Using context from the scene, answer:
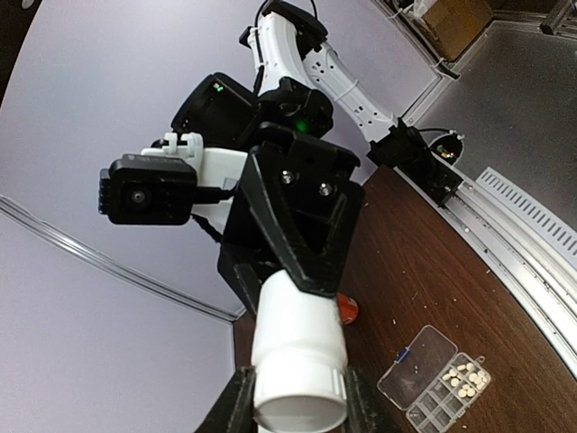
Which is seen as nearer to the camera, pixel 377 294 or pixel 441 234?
pixel 441 234

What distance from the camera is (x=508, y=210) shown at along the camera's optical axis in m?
0.403

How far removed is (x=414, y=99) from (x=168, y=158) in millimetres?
752

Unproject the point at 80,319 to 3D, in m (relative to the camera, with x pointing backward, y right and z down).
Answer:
(-0.643, -0.577, 0.251)

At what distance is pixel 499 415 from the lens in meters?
0.277

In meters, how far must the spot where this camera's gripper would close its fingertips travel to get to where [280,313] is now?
0.025

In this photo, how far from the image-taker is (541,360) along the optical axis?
270mm

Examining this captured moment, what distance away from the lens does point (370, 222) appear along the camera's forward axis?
673 mm

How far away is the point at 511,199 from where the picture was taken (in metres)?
0.406

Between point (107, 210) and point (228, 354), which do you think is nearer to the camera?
point (107, 210)

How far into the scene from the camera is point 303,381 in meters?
0.075

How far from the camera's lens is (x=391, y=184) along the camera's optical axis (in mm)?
670

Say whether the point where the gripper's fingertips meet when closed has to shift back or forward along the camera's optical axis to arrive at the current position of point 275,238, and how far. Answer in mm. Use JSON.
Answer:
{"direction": "forward", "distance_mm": 32}

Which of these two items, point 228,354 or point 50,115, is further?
point 228,354

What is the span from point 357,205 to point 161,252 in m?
0.826

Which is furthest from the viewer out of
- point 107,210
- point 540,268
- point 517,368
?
point 540,268

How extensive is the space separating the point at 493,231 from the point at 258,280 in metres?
0.424

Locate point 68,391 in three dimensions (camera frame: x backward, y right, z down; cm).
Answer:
(-48.0, -51.8, 37.6)

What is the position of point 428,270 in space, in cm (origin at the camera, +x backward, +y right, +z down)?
(-48.9, 22.8, 7.7)

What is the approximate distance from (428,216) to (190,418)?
0.738 metres

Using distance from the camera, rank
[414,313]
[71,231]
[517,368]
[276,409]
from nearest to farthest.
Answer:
[276,409] < [517,368] < [414,313] < [71,231]

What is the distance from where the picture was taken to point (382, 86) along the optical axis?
69.8 cm

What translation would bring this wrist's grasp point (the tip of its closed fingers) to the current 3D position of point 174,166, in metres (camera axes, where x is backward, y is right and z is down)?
(-0.057, -0.066, -0.084)

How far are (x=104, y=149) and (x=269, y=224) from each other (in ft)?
2.417

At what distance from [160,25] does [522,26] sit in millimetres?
858

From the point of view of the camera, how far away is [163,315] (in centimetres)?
85.7

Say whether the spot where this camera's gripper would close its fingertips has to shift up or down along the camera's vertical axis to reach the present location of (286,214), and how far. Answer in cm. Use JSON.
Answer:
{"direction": "up", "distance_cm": 5.8}
